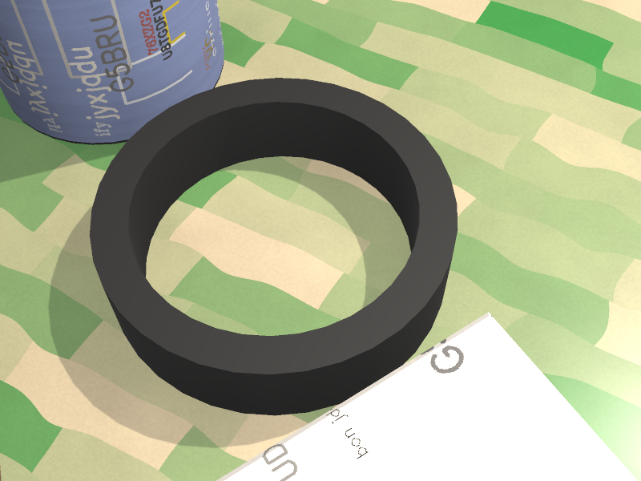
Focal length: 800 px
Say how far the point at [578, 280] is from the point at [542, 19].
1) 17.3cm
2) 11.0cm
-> 2) 11.0cm
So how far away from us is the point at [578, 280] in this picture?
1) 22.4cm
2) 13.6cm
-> 1) 22.4cm
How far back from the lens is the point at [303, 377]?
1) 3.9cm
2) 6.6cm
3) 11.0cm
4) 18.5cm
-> 4) 18.5cm
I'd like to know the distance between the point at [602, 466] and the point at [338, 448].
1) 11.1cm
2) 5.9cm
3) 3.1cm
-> 3) 3.1cm
